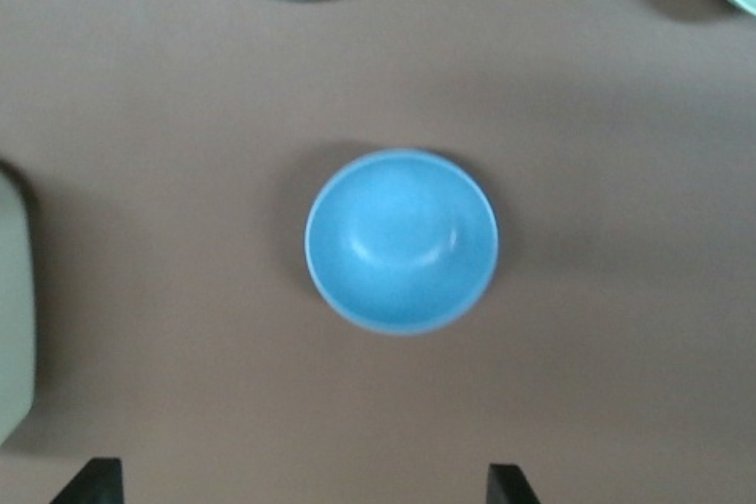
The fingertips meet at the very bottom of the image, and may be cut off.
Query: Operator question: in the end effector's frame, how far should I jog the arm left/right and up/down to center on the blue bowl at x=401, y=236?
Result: Go 2.1 in to the right and 2.2 in up.
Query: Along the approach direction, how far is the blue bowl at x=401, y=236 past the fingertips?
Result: 12.6 in forward.
